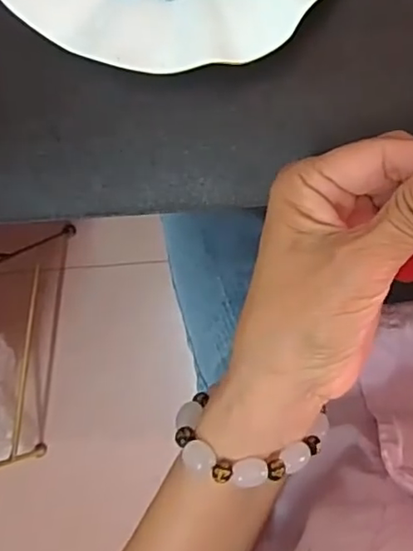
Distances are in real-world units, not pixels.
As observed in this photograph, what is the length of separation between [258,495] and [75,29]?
0.226m

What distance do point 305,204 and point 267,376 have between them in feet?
0.215

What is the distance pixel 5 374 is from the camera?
3.620ft

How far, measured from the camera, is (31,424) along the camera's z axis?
108.8 centimetres

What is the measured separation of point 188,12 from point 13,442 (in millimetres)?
902

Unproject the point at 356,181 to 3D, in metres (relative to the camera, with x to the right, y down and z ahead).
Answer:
(0.058, -0.037, 0.211)

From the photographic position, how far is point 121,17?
0.881 ft

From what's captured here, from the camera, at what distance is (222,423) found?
237mm

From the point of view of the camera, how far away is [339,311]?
0.653ft

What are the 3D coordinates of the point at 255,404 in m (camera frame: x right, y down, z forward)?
(0.021, 0.046, 0.226)

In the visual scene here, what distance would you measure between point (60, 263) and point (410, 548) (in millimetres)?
924

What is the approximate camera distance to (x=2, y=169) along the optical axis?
0.306 metres

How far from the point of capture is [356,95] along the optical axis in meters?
0.270

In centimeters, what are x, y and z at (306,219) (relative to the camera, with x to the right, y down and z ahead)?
(3.9, -2.2, 21.6)

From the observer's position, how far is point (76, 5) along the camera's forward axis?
269mm

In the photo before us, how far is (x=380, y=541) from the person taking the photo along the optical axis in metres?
0.230
